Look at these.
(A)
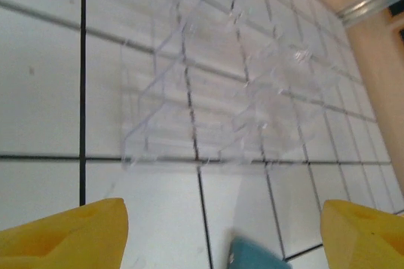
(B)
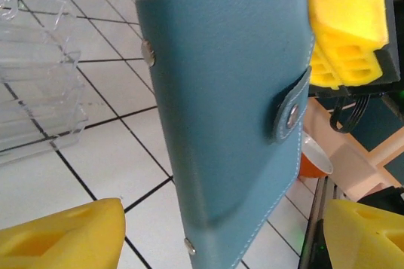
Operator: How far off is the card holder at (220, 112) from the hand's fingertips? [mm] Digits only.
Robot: 34
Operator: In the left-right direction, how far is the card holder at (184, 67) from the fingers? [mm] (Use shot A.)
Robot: 36 left
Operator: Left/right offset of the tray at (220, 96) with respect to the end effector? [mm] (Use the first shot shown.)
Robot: 1 left
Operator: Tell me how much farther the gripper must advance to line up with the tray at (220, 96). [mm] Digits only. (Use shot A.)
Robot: 218
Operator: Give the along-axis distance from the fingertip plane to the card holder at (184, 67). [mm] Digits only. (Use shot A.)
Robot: 210
